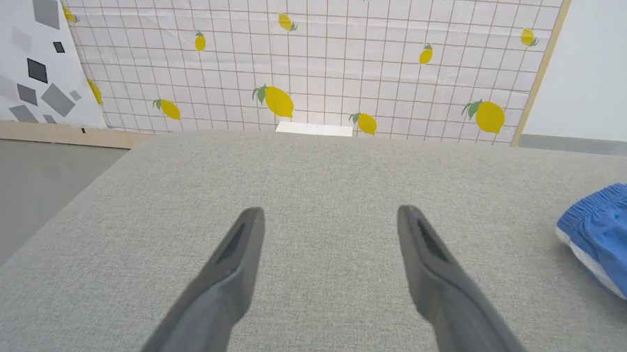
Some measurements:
Prompt: Which object, the spot at pixel (213, 155) or the spot at pixel (470, 50), has more distance to the camera?
Response: spot at pixel (470, 50)

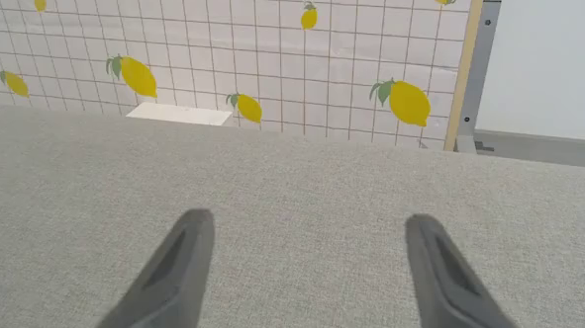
Prompt: Which object, the spot at pixel (122, 219) or the spot at pixel (50, 93), has more distance to the camera?
Response: spot at pixel (50, 93)

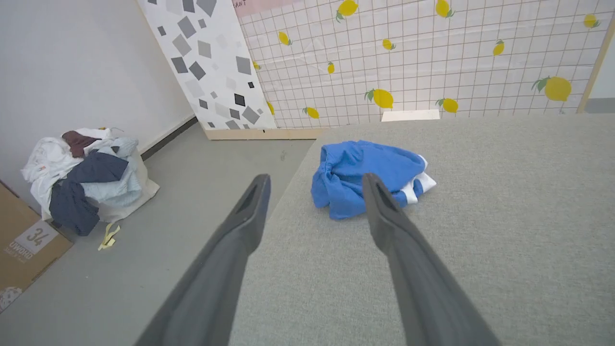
Prompt: Which object, the spot at pixel (351, 94) or the spot at pixel (487, 27), has more distance to the camera?
Response: spot at pixel (351, 94)

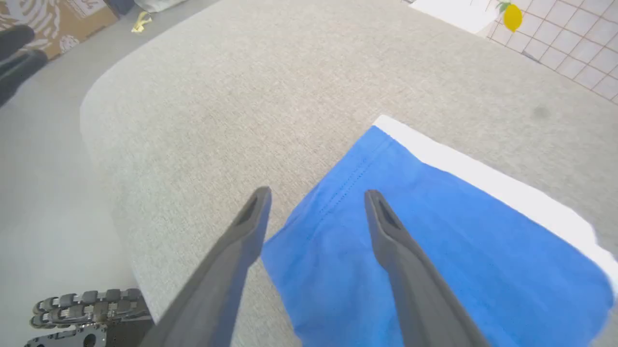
Prompt: Which object, the spot at pixel (310, 308) or the spot at pixel (290, 105), has more distance to the camera?
Response: spot at pixel (290, 105)

